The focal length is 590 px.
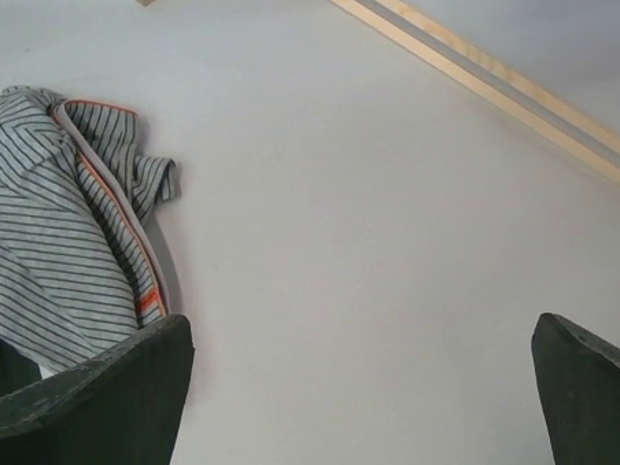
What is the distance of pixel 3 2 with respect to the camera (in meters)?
0.574

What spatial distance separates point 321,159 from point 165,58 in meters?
0.175

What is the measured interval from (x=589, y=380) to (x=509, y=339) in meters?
0.363

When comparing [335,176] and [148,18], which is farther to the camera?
[148,18]

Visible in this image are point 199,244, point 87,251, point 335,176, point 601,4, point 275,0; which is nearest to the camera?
point 87,251

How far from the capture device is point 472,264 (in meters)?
0.480

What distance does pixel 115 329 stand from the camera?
41.4 cm

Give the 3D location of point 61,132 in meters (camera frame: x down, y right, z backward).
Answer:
(-0.071, -0.177, -0.447)

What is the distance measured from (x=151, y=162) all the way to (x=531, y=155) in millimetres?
338

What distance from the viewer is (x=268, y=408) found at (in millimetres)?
412

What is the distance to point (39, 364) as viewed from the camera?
0.413 metres

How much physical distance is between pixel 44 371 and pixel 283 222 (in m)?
0.200

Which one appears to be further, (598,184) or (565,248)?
(598,184)

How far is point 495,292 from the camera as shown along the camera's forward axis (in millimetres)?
468

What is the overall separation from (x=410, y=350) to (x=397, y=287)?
0.053 meters

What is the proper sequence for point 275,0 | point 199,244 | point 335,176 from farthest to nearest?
point 275,0 → point 335,176 → point 199,244

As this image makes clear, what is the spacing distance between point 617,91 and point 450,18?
192 mm

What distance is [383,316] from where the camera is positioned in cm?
45.1

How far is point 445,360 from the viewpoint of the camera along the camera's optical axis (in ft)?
1.434

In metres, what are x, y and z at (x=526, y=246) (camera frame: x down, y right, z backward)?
(0.012, 0.186, -0.492)

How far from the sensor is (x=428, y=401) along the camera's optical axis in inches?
16.58

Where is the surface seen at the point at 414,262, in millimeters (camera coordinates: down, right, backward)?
(25, 86, -476)

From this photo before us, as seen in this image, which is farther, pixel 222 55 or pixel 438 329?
pixel 222 55
